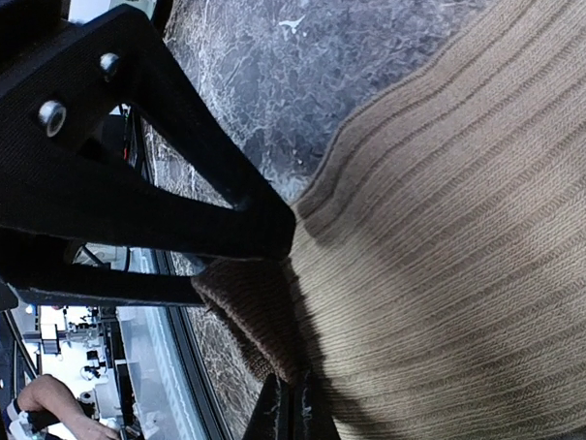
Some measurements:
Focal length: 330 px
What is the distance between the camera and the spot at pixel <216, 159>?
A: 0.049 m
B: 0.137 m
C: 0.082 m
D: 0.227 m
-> C
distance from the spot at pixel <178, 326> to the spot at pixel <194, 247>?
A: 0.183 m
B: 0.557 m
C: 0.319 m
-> A
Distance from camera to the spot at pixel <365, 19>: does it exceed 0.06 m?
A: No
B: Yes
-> B
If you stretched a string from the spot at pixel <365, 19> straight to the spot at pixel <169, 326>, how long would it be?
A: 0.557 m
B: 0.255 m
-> B
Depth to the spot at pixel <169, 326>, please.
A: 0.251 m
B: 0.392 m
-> A
